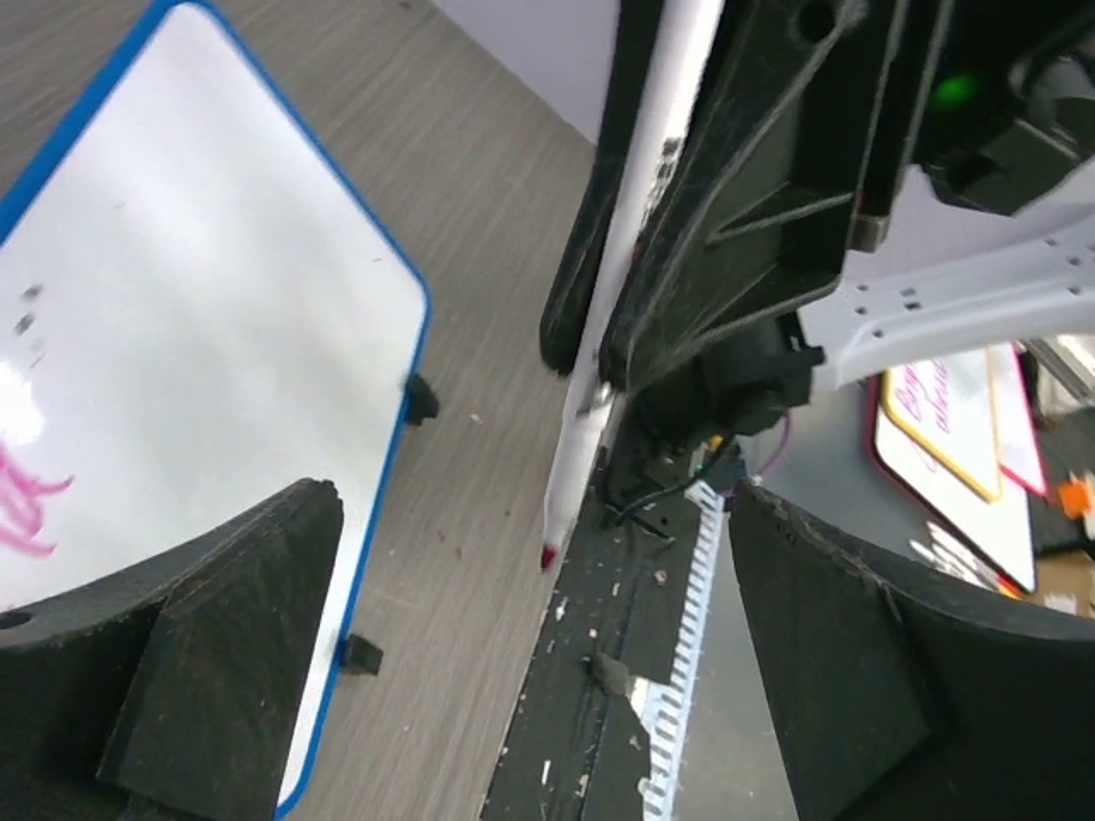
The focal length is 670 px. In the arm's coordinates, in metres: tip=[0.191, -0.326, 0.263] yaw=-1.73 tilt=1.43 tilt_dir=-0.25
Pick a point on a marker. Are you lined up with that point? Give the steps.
Marker: pixel (591, 402)
Spot straight below the gripper: (534, 496)
Gap right in the picture ≈ 0.002 m
Gap up in the picture ≈ 0.014 m
Picture right, in the arm's axes = (cos(yaw), sin(yaw)) = (cos(-1.73), sin(-1.73)) = (-0.159, -0.987)
Picture up, in the arm's axes = (-sin(yaw), cos(yaw)) = (0.987, -0.159)
Move = gap right × picture right + gap up × picture up = 0.002 × (-0.159, -0.987) + 0.014 × (0.987, -0.159) = (0.013, -0.004) m
Goal = tip + move = (0.191, -0.326) + (0.013, -0.004) = (0.204, -0.330) m
Distance to move = √(0.013² + (-0.004)²) = 0.014 m
Lined up (within 0.02 m)? 0.014 < 0.02, so yes
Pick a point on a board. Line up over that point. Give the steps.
Board: pixel (214, 315)
Spot straight below the gripper: (534, 496)
Gap right in the picture ≈ -0.071 m
Gap up in the picture ≈ 0.115 m
Picture right, in the arm's axes = (cos(yaw), sin(yaw)) = (cos(-1.73), sin(-1.73)) = (-0.159, -0.987)
Picture up, in the arm's axes = (-sin(yaw), cos(yaw)) = (0.987, -0.159)
Move = gap right × picture right + gap up × picture up = -0.071 × (-0.159, -0.987) + 0.115 × (0.987, -0.159) = (0.125, 0.052) m
Goal = tip + move = (0.191, -0.326) + (0.125, 0.052) = (0.316, -0.274) m
Distance to move = √(0.125² + 0.052²) = 0.135 m
Already lined up (within 0.02 m)? 0.135 ≥ 0.02, so no
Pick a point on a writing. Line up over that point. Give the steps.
Writing: pixel (24, 491)
Spot straight below the gripper: (534, 496)
Gap right in the picture ≈ -0.106 m
Gap up in the picture ≈ 0.022 m
Picture right, in the arm's axes = (cos(yaw), sin(yaw)) = (cos(-1.73), sin(-1.73)) = (-0.159, -0.987)
Picture up, in the arm's axes = (-sin(yaw), cos(yaw)) = (0.987, -0.159)
Move = gap right × picture right + gap up × picture up = -0.106 × (-0.159, -0.987) + 0.022 × (0.987, -0.159) = (0.039, 0.101) m
Goal = tip + move = (0.191, -0.326) + (0.039, 0.101) = (0.230, -0.225) m
Distance to move = √(0.039² + 0.101²) = 0.108 m
Already lined up (within 0.02 m)? 0.108 ≥ 0.02, so no
